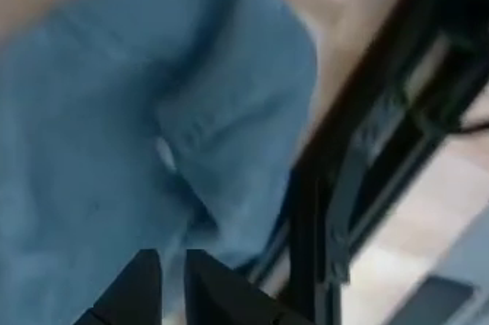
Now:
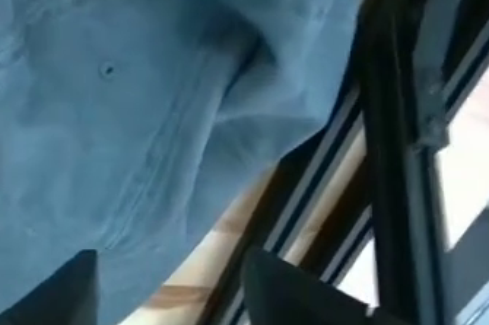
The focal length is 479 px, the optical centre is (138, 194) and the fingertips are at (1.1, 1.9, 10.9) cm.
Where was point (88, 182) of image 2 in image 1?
[71, 292]
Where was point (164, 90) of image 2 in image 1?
[135, 227]
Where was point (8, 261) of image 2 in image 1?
out of view
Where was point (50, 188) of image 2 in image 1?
[42, 294]
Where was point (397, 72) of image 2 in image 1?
[316, 221]
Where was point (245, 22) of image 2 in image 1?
[198, 196]
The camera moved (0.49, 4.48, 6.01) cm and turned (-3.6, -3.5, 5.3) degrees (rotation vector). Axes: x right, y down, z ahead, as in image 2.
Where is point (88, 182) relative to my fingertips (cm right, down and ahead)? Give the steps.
Same point in image 1: (71, 292)
Lens distortion: small
Without the rotation = (71, 292) rotated by (3.6, 3.5, -5.3) degrees = (109, 265)
Shift in y = 265 − 182 = 83 px
Pixels from centre = 265 − 194 = 71 px
Depth = (focal length × move down − pixels from centre × move ahead) ÷ shift = (479 × 4.48 − 71 × 6.01) ÷ 83 = (2145.92 − 426.71) ÷ 83 = 1719.21 ÷ 83 = 20.7 cm
Right of the camera = (x − centre x) × depth ÷ focal length = (88 − 138) × 20.7 ÷ 479 = -2.2 cm
Down from the camera = (y − centre y) × depth ÷ focal length = (182 − 194) × 20.7 ÷ 479 = -0.5 cm
From the fingertips = (right, down, depth) − fingertips = (-2.2, -0.5, 20.7) − (1.1, 1.9, 10.9) = (-3.3, -2.4, 9.8) cm
Would the fingertips close on that exact spot? no
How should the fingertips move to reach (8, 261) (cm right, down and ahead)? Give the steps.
Same point in image 1: out of view, so can't triangulate
Depth by eye ≈ 22.6 cm
Right of the camera = (x − centre x) × depth ÷ focal length = (8 − 138) × 22.6 ÷ 479 = -6.1 cm
Down from the camera = (y − centre y) × depth ÷ focal length = (261 − 194) × 22.6 ÷ 479 = 3.2 cm
From the fingertips = (right, down, depth) − fingertips = (-6.1, 3.2, 22.6) − (1.1, 1.9, 10.9) = (-7.2, 1.3, 11.7) cm
Would the fingertips close on that exact spot? no
